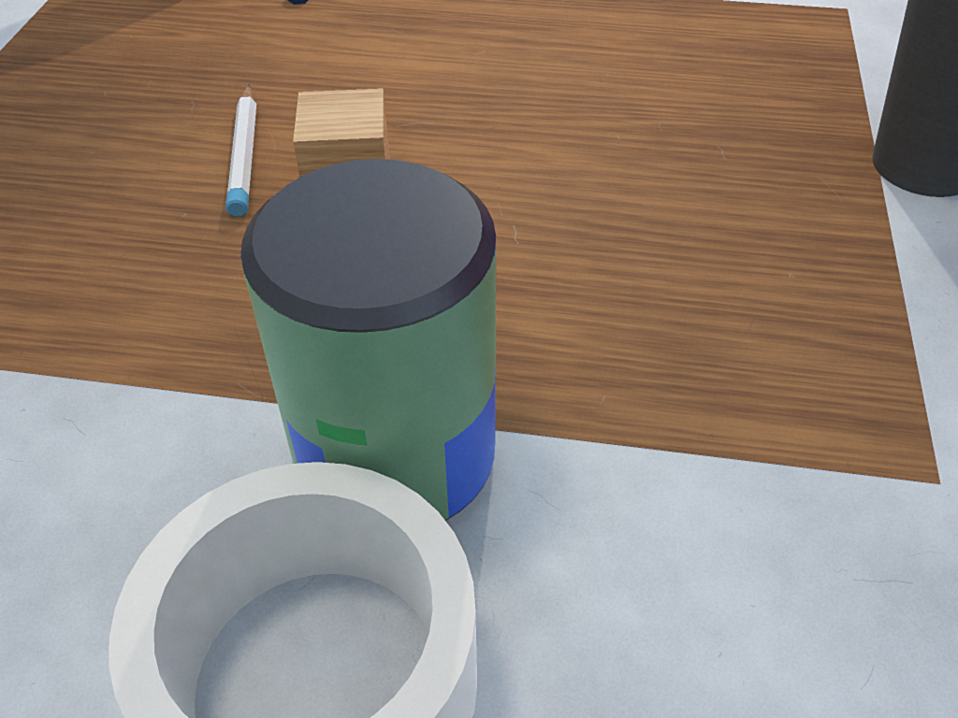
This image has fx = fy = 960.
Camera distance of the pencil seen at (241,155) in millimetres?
Roughly 467 millimeters
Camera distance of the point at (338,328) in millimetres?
Roughly 254 millimeters
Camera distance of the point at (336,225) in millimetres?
Roughly 276 millimeters
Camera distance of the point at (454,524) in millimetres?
Roughly 337 millimeters
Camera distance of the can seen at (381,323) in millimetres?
Roughly 254 millimeters
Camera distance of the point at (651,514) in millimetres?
Roughly 339 millimeters
